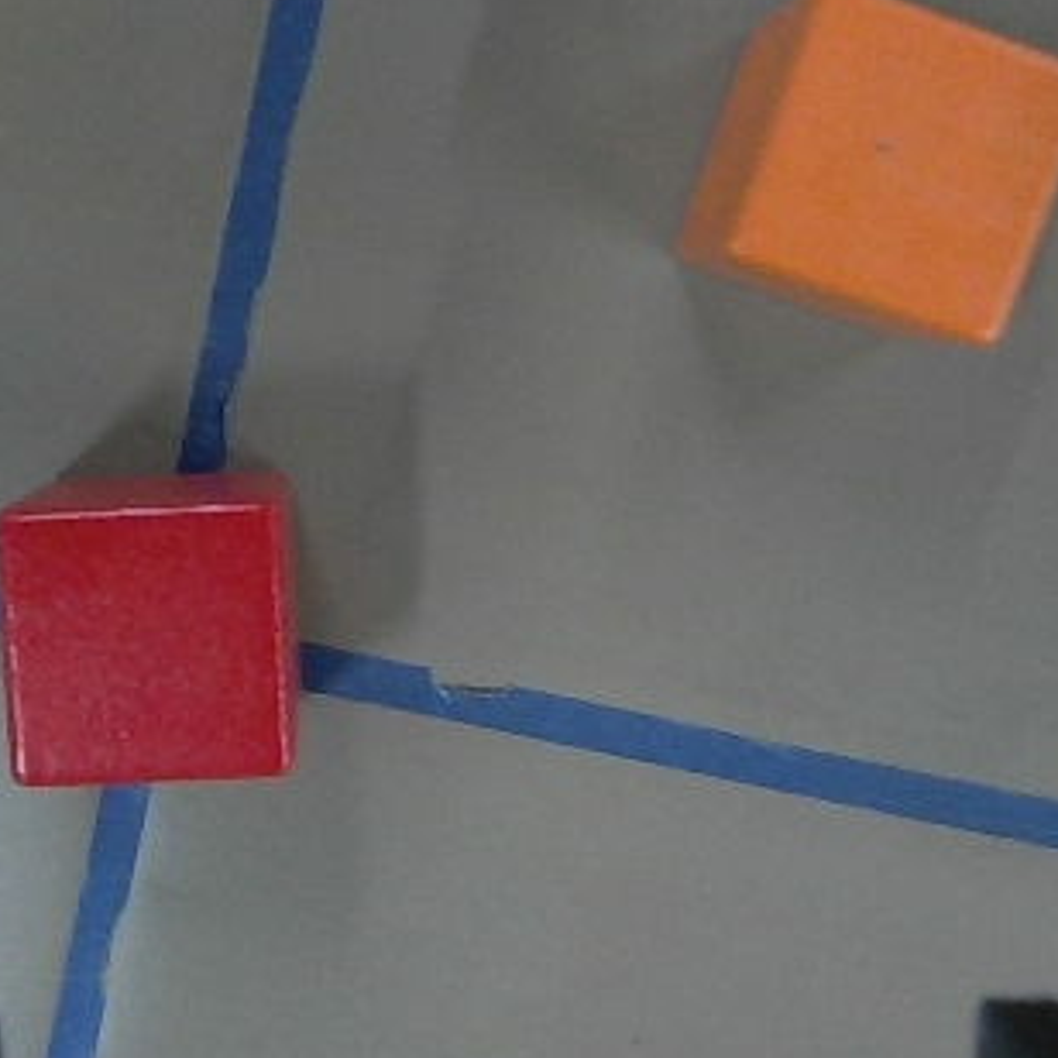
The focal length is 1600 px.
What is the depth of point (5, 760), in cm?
32.5
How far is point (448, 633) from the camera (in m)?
0.322
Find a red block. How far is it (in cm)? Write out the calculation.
Position in the image: (152, 640)
Endpoints: (4, 636), (292, 623)
Size in the image = √((292 - 4)² + (636 - 623)²) = 288 px
True size ≈ 4.9 cm
Distance from the camera = focal length · true size / size in the image = 1600 · 4.9 / 288 = 27.2 cm
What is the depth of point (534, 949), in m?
0.329
